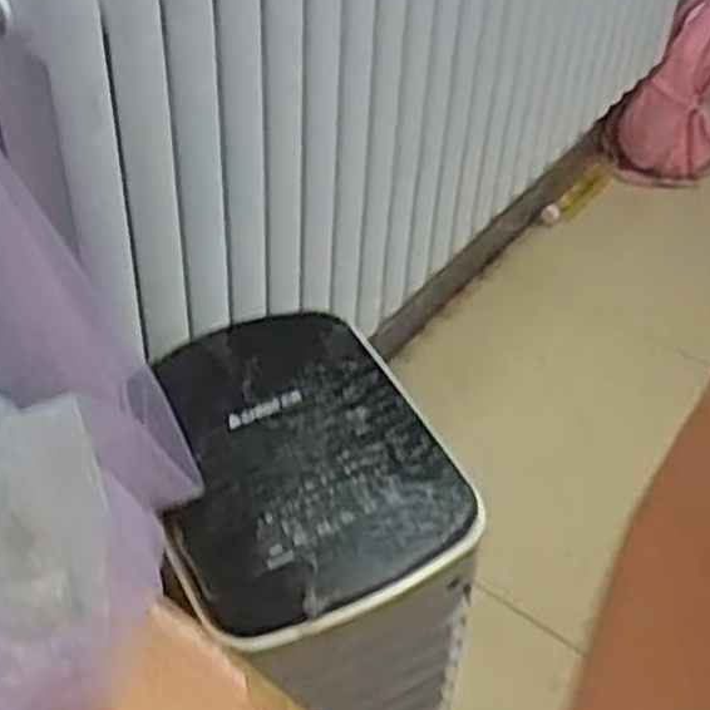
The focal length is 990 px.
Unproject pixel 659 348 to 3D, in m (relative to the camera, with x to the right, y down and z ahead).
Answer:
(0.603, -0.019, 2.064)

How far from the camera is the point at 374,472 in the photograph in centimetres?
78.7

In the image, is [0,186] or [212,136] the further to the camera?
[212,136]

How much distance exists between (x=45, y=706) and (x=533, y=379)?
1.586m

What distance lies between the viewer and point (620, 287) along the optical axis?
205.3 cm

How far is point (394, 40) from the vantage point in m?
1.099

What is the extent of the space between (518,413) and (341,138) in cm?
92.6

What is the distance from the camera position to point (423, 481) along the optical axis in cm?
78.8

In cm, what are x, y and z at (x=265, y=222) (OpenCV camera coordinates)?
(-9.8, -14.5, 107.3)

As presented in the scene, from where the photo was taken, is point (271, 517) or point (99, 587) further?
point (271, 517)

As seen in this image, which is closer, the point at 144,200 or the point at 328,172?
the point at 144,200

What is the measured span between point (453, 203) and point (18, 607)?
1083mm

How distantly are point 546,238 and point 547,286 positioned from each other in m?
0.103

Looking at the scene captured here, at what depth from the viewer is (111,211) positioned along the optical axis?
84.3cm

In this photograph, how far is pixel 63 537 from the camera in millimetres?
436

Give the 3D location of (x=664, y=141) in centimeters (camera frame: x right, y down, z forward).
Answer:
(65.0, -45.6, 214.4)

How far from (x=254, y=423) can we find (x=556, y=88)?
98.7 centimetres

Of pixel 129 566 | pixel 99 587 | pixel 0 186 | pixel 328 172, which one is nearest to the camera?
pixel 99 587

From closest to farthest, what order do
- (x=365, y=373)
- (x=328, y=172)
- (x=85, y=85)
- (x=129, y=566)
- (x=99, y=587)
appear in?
(x=99, y=587), (x=129, y=566), (x=85, y=85), (x=365, y=373), (x=328, y=172)

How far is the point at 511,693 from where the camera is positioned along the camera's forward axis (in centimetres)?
126.8

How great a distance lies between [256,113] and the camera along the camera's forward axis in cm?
95.8

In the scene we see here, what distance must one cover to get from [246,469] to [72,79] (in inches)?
13.01

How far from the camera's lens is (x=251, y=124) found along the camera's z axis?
0.966m
